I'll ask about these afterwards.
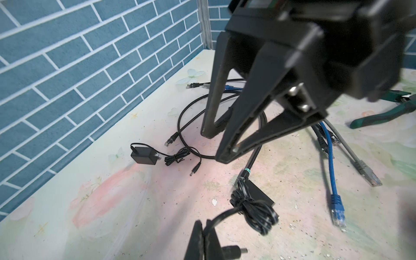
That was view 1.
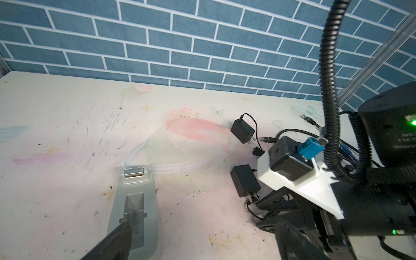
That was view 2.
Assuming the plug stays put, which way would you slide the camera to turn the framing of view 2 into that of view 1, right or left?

Right.

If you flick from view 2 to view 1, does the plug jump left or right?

Left.

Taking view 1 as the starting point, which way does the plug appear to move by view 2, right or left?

Right.

